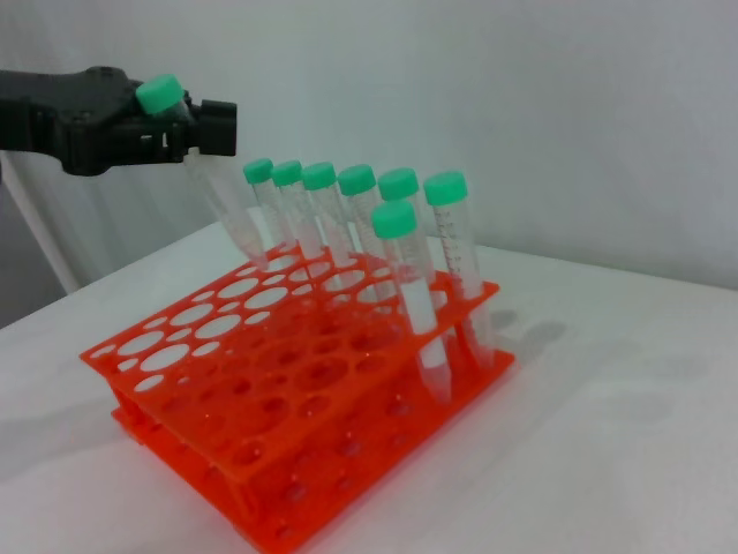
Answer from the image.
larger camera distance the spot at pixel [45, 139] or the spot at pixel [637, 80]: The spot at pixel [637, 80]
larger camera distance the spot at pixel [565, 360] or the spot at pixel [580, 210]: The spot at pixel [580, 210]
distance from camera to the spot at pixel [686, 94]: 0.404 metres
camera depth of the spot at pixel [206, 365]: 0.394 metres
